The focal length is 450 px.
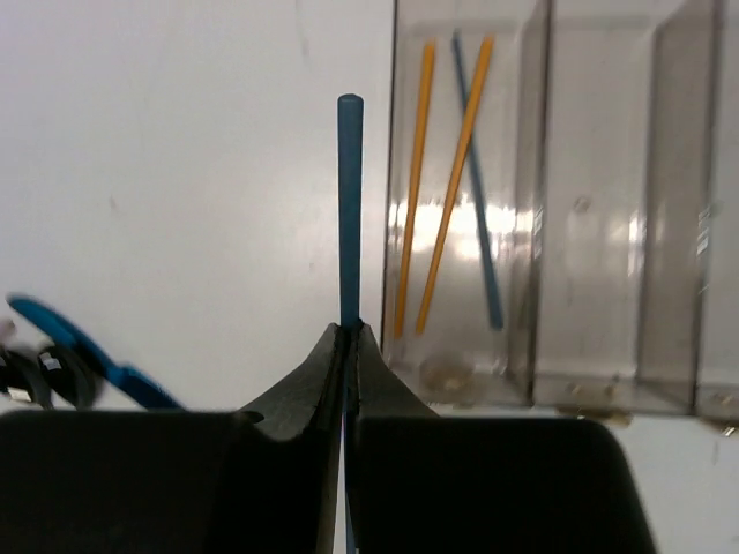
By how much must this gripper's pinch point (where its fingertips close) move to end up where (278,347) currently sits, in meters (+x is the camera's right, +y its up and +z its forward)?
(-0.056, -0.027, 0.162)

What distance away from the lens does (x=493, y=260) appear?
11.43 inches

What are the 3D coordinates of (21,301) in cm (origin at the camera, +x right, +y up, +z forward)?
(-25.6, -1.3, 32.8)

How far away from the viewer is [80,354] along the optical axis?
0.317 m

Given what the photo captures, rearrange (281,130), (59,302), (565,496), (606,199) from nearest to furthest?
(565,496) < (606,199) < (281,130) < (59,302)

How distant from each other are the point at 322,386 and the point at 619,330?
25.4 centimetres

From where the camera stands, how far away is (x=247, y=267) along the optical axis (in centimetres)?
31.1

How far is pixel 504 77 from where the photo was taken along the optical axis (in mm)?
284

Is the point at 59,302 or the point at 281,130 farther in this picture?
the point at 59,302

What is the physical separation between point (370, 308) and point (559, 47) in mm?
203

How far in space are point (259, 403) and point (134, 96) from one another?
0.314 m

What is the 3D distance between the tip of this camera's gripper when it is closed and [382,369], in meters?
0.049

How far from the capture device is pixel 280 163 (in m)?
0.305

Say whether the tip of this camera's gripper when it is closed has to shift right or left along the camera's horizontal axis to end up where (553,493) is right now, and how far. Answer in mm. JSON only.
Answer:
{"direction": "right", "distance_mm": 19}

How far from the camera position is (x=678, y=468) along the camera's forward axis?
284 millimetres

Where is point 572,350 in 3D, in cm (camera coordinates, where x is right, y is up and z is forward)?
(12.9, -4.2, 28.7)

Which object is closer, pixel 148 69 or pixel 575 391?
pixel 575 391

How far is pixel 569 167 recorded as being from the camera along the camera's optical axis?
28.2 centimetres

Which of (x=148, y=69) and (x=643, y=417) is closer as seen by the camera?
(x=643, y=417)

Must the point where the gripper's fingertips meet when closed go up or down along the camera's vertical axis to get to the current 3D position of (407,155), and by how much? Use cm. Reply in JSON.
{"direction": "up", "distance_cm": 10.0}

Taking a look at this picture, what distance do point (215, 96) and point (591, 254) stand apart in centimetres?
27.0

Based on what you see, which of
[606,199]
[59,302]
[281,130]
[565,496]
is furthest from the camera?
[59,302]

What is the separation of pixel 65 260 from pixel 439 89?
0.954 ft

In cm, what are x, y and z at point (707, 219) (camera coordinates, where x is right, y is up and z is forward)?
(20.7, 3.9, 27.4)

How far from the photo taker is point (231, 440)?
3.3 centimetres

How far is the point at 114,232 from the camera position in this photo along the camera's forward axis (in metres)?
0.321

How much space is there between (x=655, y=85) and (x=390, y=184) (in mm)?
172
